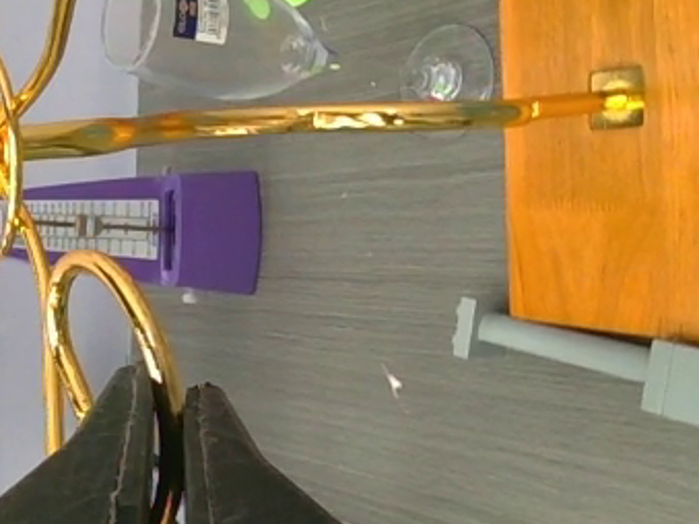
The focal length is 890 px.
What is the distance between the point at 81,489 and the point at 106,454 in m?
0.011

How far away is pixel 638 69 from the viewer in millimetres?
433

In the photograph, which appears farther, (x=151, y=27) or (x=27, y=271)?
(x=27, y=271)

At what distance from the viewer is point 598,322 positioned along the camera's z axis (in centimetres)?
44.7

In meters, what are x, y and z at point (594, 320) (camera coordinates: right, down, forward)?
(0.113, 0.028, 0.448)

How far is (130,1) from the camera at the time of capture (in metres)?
0.395

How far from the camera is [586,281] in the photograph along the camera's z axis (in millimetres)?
452

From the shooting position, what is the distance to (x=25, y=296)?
0.797 meters

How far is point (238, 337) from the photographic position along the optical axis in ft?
2.224

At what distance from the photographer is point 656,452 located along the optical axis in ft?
1.458

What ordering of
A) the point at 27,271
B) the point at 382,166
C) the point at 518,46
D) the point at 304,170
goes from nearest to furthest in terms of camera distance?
the point at 518,46, the point at 382,166, the point at 304,170, the point at 27,271

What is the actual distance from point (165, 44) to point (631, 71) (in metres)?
0.211

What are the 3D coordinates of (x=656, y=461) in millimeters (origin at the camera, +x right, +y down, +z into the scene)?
(141, 94, 444)

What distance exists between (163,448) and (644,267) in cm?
34.6

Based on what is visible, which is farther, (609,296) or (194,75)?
(609,296)

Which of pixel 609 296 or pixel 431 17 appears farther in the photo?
pixel 431 17

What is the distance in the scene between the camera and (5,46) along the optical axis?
0.779 metres

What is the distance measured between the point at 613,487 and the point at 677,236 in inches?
5.05

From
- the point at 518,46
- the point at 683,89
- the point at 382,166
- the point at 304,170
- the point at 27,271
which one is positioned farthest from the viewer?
the point at 27,271

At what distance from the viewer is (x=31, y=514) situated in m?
0.082

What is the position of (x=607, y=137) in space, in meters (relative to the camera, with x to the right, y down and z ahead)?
(0.117, -0.057, 0.446)

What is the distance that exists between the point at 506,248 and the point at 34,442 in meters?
0.519

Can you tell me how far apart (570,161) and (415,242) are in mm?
122
